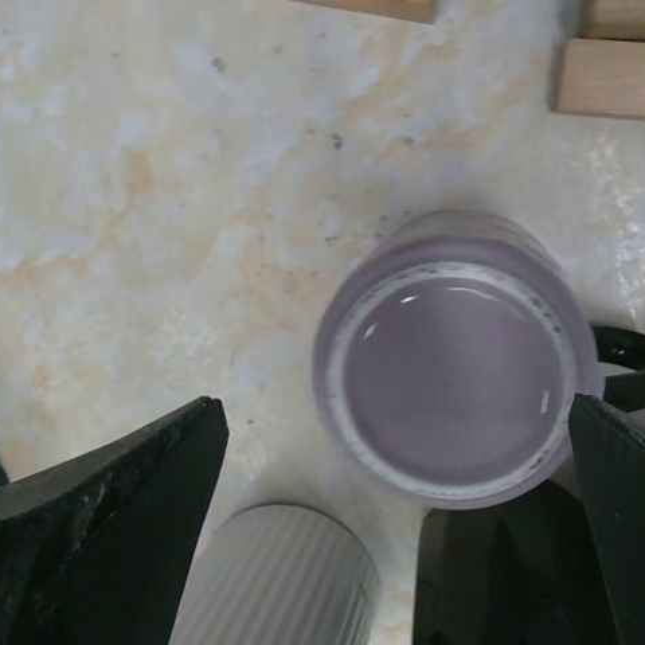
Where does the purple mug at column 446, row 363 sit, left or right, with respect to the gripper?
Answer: Pretty sure it's right.
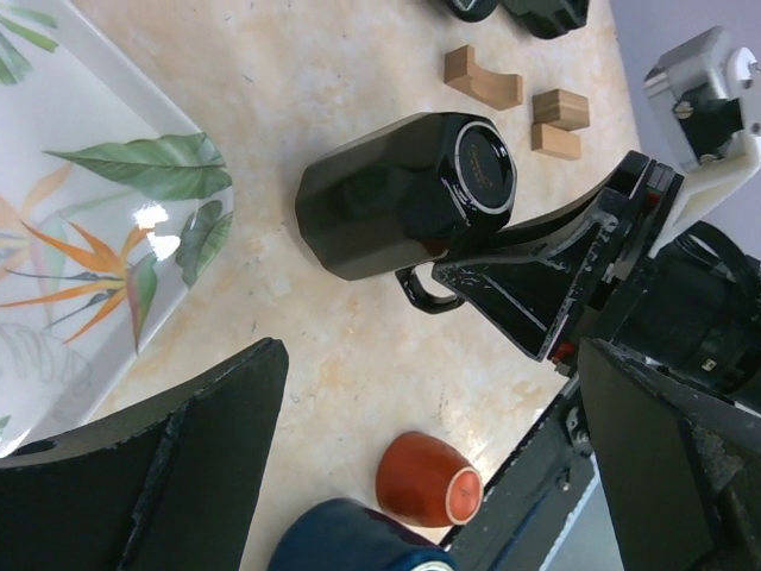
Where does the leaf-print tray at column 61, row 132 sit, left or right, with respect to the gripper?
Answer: Pretty sure it's left.
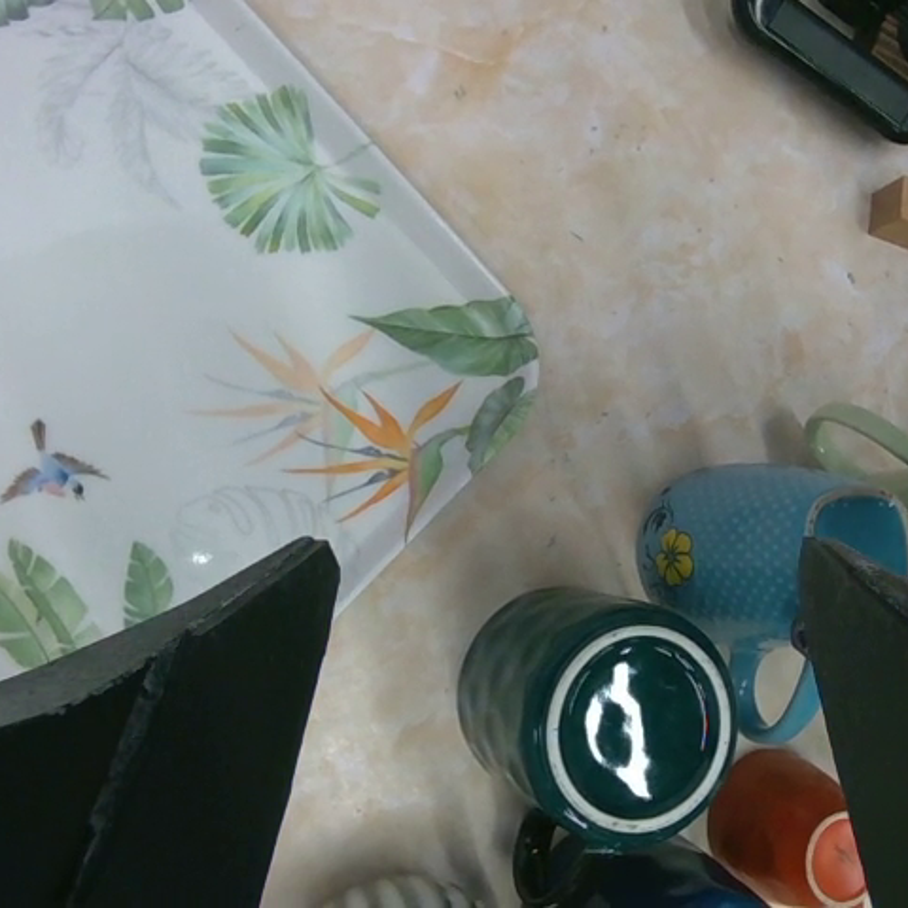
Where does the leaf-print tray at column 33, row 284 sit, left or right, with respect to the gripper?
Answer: Pretty sure it's left.
